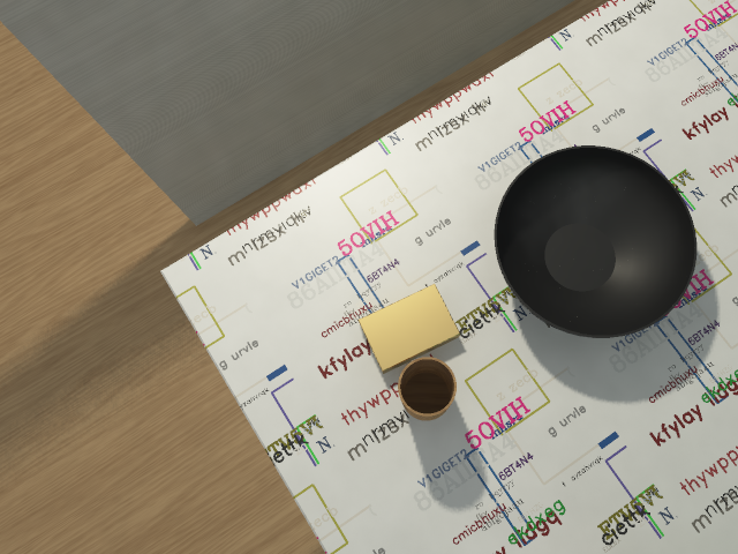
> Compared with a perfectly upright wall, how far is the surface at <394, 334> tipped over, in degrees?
90 degrees.
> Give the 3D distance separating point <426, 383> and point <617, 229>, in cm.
23.3 cm.
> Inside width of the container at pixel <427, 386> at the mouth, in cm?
4.3 cm.
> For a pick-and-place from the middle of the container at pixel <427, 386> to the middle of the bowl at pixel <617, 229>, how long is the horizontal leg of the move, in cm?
19.5 cm.
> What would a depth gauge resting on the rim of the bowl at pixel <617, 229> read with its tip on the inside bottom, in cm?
5.6 cm.
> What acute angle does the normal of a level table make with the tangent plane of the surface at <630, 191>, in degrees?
44 degrees.
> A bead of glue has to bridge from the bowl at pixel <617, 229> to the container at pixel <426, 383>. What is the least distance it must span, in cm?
8.5 cm.
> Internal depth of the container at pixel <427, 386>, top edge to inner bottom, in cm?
7.7 cm.
